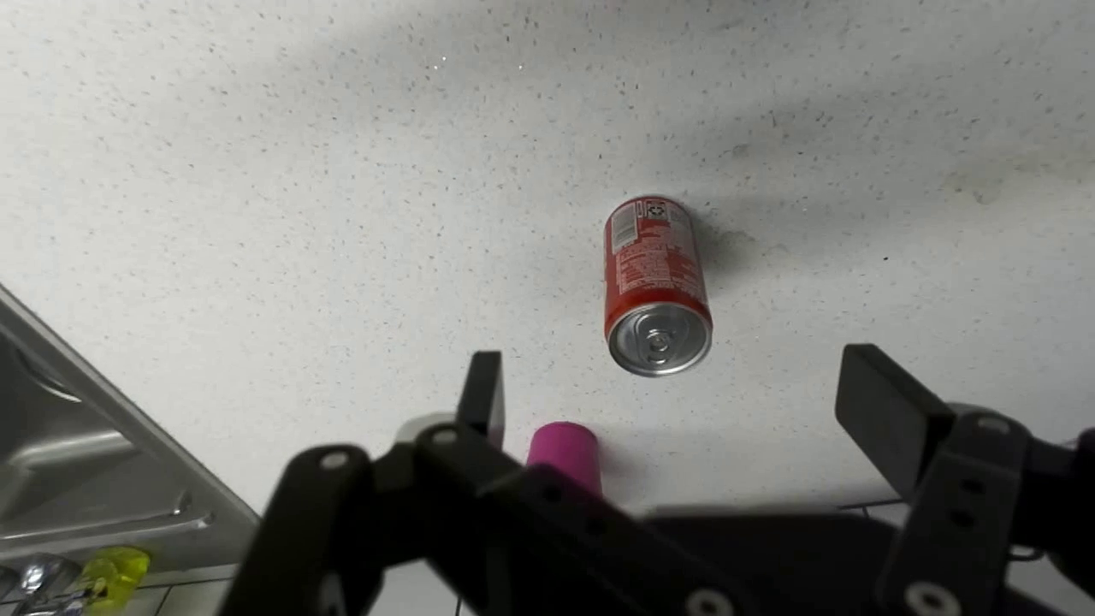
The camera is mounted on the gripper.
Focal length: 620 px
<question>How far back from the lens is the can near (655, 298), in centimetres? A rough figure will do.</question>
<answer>31cm.</answer>
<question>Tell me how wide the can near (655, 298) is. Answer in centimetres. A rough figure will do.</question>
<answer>5cm.</answer>
